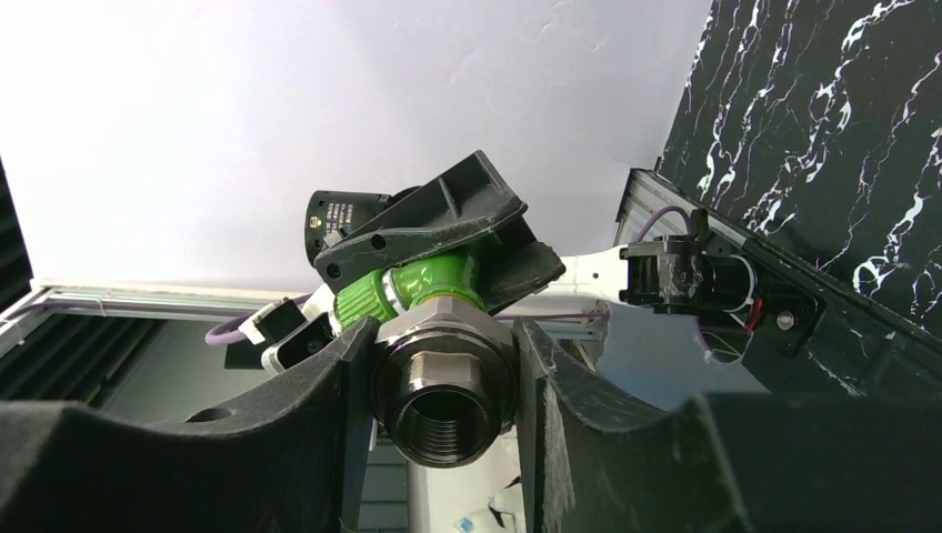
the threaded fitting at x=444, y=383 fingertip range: 4cm
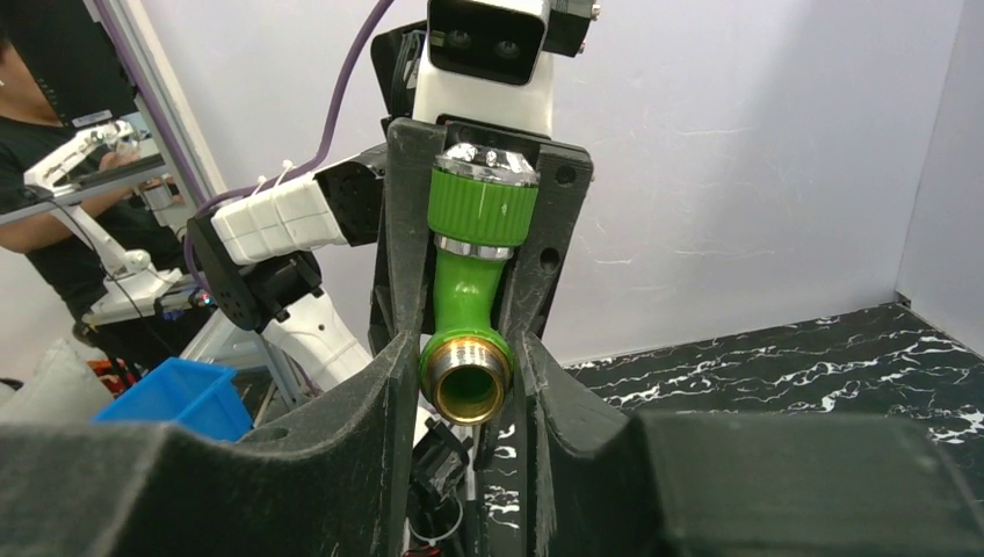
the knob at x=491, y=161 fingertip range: 6cm
